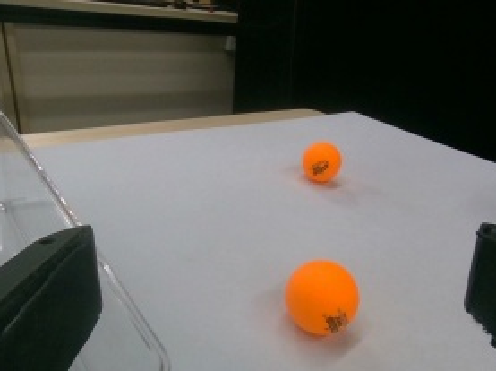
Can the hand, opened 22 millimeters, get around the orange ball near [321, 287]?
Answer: no
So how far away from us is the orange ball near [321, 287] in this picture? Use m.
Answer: 0.200 meters
